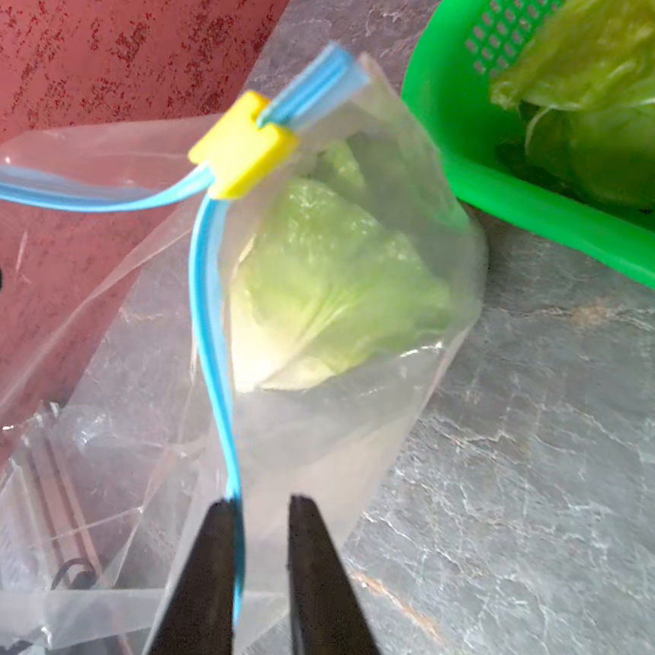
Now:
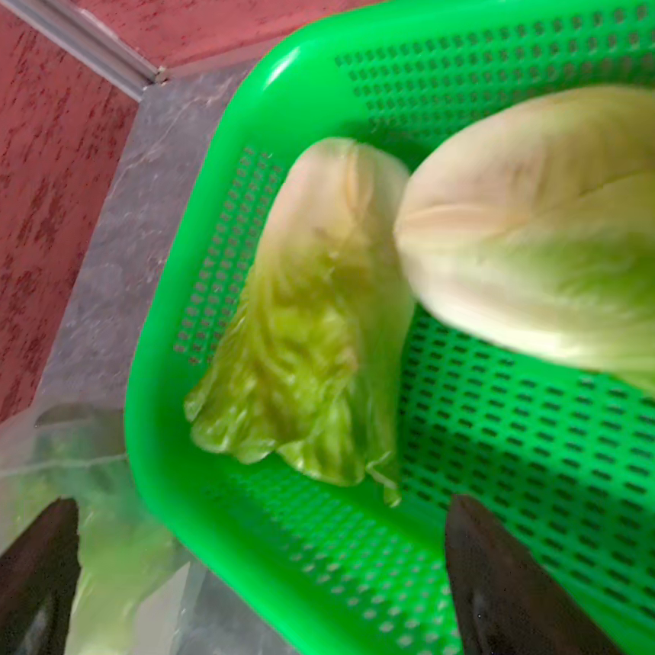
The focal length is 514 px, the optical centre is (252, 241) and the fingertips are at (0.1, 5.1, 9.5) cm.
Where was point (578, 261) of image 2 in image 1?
out of view
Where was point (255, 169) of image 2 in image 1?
out of view
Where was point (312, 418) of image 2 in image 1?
out of view
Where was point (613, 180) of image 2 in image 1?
out of view
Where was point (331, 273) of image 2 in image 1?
out of view
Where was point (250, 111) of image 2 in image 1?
out of view
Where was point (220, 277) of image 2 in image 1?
out of view
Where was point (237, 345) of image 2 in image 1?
[608, 5]
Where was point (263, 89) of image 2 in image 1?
out of view
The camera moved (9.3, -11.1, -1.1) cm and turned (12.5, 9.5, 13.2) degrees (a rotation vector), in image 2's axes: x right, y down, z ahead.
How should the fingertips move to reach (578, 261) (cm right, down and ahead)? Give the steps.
Match in image 1: out of view, so can't triangulate
Depth by eye ≈ 17.5 cm
Right of the camera = (x − centre x) × depth ÷ focal length = (578 − 252) × 17.5 ÷ 514 = 11.1 cm
Down from the camera = (y − centre y) × depth ÷ focal length = (261 − 241) × 17.5 ÷ 514 = 0.7 cm
Offset = (right, down, depth) − fingertips = (11.1, 0.7, 17.5) − (0.1, 5.1, 9.5) = (11.0, -4.4, 8.0) cm
Would the fingertips close on that exact spot? no
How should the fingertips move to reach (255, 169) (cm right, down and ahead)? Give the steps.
Match in image 1: out of view, so can't triangulate
Depth by eye ≈ 33.1 cm
Right of the camera ≈ 0.2 cm
Down from the camera ≈ -4.3 cm
Offset = (right, down, depth) − fingertips = (0.2, -4.3, 33.1) − (0.1, 5.1, 9.5) = (0.1, -9.4, 23.6) cm
Would the fingertips close on that exact spot? no
